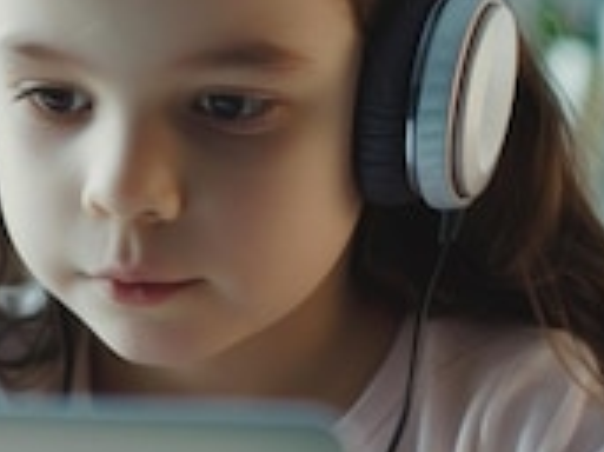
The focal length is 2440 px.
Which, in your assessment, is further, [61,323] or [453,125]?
[61,323]

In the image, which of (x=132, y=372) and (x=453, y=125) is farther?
(x=132, y=372)

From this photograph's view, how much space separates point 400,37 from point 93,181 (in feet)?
0.39

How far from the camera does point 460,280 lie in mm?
943

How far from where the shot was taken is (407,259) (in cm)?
95

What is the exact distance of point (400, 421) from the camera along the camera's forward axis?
891 mm

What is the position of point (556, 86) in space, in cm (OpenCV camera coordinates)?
(10, -5, 96)

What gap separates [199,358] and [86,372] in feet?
0.42

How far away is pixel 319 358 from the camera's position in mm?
947

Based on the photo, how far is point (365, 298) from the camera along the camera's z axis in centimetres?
96

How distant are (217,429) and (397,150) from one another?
25 cm

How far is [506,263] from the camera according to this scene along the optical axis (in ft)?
3.04

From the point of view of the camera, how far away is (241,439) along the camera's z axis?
0.59 meters

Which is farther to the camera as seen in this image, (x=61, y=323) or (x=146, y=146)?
(x=61, y=323)

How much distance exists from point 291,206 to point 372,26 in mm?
75

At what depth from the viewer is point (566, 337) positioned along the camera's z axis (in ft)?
2.94

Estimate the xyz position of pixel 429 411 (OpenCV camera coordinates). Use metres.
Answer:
(0.05, 0.07, 0.88)

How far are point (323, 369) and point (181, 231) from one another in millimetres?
160

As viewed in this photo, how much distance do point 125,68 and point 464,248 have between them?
21cm

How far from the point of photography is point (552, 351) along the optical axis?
2.90 feet

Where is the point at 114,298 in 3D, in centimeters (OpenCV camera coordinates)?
(-6, 2, 81)
